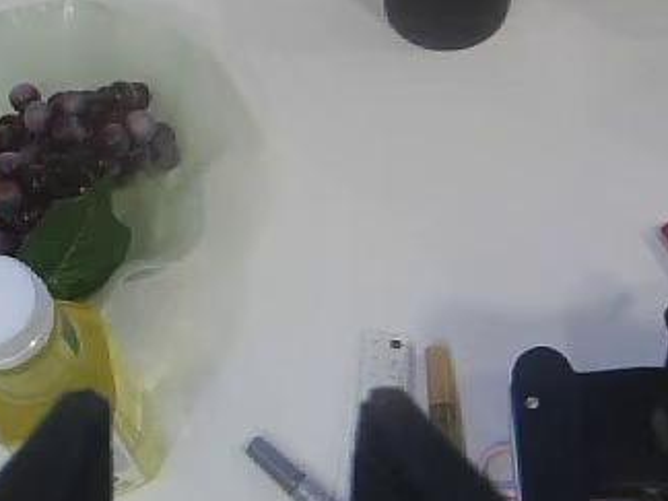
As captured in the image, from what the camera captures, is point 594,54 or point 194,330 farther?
point 594,54

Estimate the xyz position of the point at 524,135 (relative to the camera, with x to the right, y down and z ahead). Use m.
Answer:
(0.113, -0.070, 0.623)

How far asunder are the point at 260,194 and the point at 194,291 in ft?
0.24

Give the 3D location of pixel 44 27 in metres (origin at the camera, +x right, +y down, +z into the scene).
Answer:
(-0.181, -0.140, 0.616)

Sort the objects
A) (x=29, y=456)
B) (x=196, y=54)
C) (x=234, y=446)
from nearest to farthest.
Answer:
(x=29, y=456) → (x=234, y=446) → (x=196, y=54)

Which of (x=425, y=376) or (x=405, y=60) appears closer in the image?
(x=425, y=376)

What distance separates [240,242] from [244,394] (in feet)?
0.30

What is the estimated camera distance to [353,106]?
63.7 cm

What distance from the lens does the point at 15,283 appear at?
1.207 ft

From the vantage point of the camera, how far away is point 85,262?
538 millimetres

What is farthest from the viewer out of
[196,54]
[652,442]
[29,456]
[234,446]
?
[196,54]

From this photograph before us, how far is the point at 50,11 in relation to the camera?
2.014 feet

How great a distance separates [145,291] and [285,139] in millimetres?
130

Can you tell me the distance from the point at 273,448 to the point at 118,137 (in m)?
0.19

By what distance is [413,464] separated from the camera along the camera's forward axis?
0.10 metres

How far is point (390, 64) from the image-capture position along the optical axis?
648 millimetres

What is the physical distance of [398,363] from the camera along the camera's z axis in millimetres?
565

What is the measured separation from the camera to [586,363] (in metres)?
0.56

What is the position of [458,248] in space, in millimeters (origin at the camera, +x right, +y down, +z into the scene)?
(70, -2, 594)

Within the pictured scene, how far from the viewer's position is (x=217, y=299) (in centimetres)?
58.4

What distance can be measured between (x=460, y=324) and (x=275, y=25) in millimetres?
236

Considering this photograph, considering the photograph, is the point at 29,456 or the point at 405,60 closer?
the point at 29,456

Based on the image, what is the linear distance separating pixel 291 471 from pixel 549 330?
159mm
